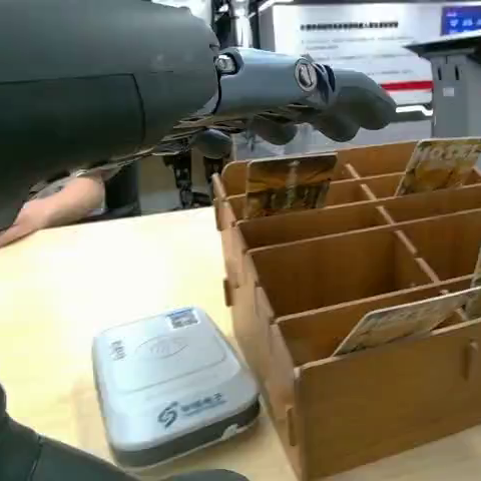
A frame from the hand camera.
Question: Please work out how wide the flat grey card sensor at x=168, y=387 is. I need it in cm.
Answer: 8.2

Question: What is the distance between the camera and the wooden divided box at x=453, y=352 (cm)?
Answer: 21.9

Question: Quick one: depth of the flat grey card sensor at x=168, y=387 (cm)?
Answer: 24.8

